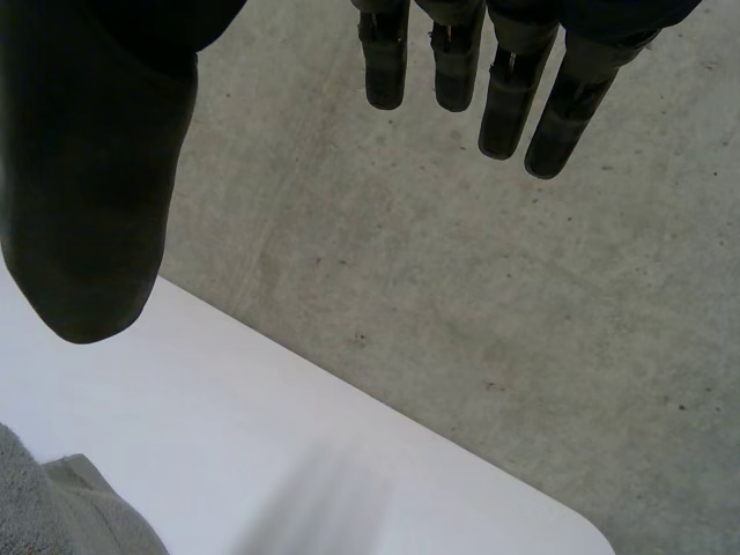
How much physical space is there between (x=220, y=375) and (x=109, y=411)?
0.493 ft

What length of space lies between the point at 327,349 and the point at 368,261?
0.156m

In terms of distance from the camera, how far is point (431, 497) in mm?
551

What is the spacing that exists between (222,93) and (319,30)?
176 mm

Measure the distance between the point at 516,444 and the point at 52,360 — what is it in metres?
0.612

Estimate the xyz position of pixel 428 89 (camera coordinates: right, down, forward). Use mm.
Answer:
(86, -254, 626)

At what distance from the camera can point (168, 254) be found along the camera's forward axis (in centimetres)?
76.2

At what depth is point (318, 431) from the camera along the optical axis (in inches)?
22.71

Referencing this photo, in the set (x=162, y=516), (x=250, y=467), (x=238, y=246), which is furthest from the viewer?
(x=238, y=246)

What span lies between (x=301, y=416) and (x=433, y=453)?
19.5 centimetres

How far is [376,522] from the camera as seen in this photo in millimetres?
481

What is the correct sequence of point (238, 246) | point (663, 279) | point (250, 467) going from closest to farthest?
point (250, 467) < point (663, 279) < point (238, 246)

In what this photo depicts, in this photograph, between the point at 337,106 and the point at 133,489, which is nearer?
the point at 133,489

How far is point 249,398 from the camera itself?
58.0cm

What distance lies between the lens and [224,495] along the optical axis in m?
0.433

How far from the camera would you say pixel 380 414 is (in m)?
0.674

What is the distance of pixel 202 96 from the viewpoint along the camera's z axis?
70.4 cm

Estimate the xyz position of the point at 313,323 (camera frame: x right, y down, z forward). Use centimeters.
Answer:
(-8.2, 7.8, 71.8)

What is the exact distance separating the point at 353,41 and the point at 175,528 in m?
0.620

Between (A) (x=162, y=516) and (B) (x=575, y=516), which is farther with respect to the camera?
(B) (x=575, y=516)

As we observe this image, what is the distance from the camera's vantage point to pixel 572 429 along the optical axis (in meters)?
0.648

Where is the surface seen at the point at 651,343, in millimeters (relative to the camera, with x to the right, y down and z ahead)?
(384, 94, 607)

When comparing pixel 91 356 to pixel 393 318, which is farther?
pixel 393 318
